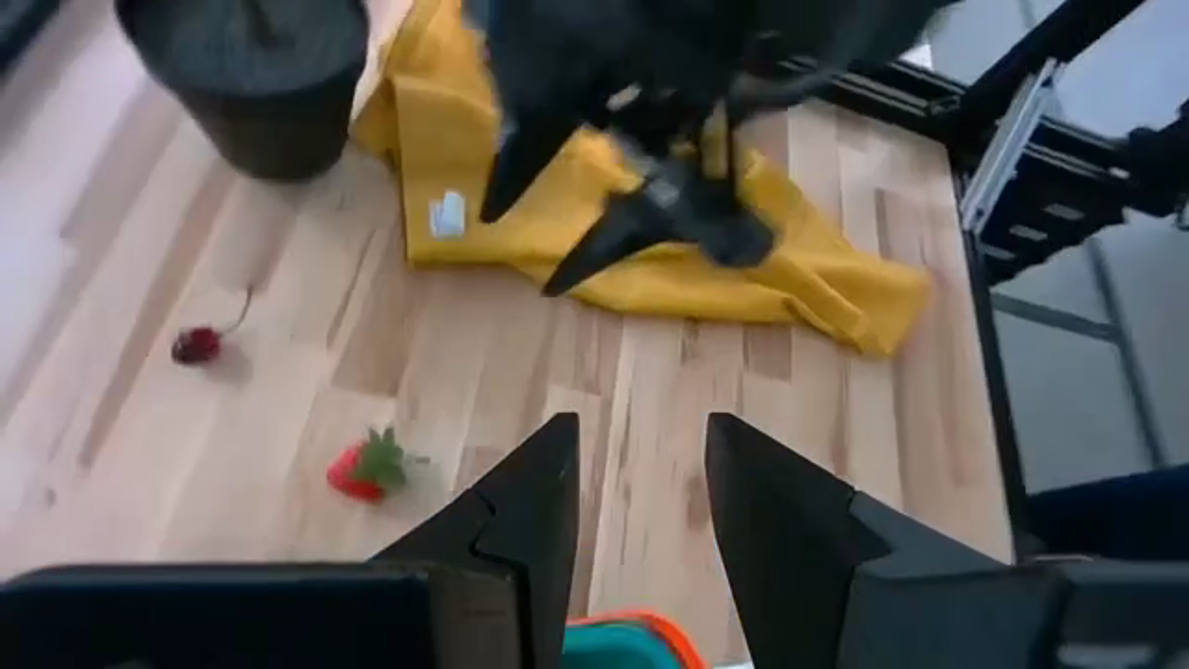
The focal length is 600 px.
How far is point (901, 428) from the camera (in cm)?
45.6
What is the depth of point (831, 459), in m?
0.428
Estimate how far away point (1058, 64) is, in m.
0.518
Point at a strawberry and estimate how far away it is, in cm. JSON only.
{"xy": [365, 474], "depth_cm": 31.0}
